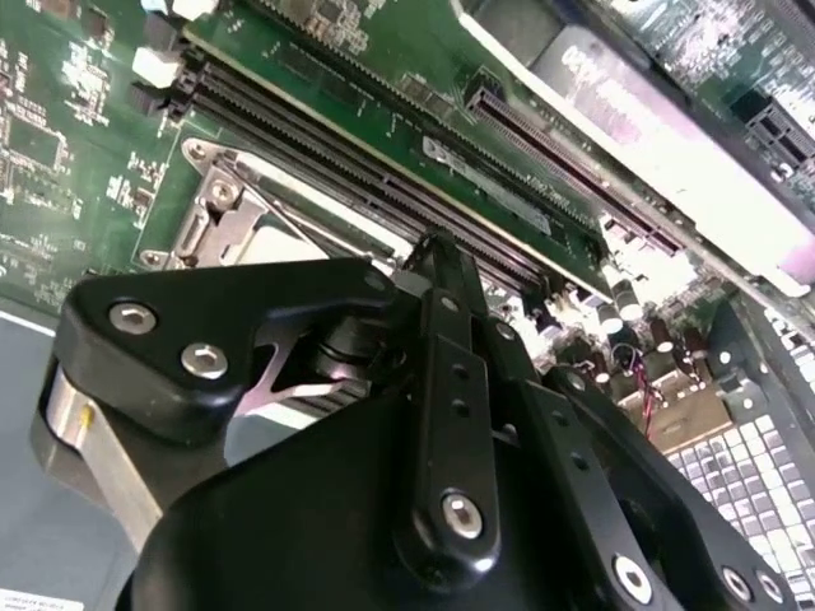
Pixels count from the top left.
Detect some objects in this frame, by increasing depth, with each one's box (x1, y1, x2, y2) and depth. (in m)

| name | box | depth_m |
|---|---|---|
| white plastic connector | [132, 47, 182, 89] | 0.125 |
| black expansion slot | [467, 85, 680, 255] | 0.136 |
| black expansion slot | [171, 48, 558, 291] | 0.156 |
| silver metal bracket | [140, 137, 410, 270] | 0.166 |
| cylindrical capacitor | [611, 280, 643, 322] | 0.189 |
| cylindrical capacitor | [597, 303, 623, 335] | 0.195 |
| cylindrical capacitor | [649, 318, 674, 354] | 0.200 |
| cylindrical capacitor | [683, 326, 708, 360] | 0.203 |
| cylindrical capacitor | [591, 350, 610, 384] | 0.214 |

